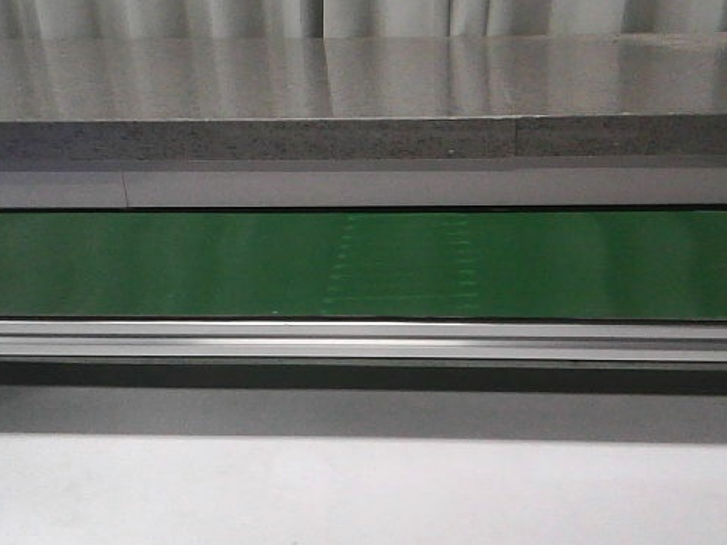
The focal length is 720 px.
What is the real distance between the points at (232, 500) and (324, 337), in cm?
9.0
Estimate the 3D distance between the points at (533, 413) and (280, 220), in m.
0.208
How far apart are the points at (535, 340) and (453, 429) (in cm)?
6.8
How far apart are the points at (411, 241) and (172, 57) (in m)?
1.014
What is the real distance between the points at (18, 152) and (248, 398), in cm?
42.4
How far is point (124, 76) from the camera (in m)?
1.364
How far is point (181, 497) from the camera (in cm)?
34.0
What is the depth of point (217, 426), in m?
0.387
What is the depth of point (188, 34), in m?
1.328
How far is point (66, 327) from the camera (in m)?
0.373
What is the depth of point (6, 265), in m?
0.417
